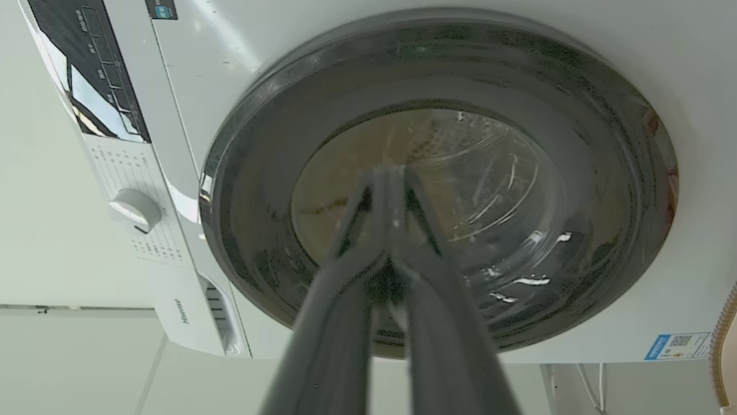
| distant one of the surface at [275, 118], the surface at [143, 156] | the surface at [143, 156] |
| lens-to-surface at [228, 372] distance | 146.1 centimetres |
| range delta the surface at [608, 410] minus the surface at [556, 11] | 85.5 centimetres |
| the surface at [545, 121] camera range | 43.7 centimetres |
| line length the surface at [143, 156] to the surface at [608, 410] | 122.8 centimetres |
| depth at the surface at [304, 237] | 59.0 centimetres |
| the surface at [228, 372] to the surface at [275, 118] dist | 120.9 centimetres |
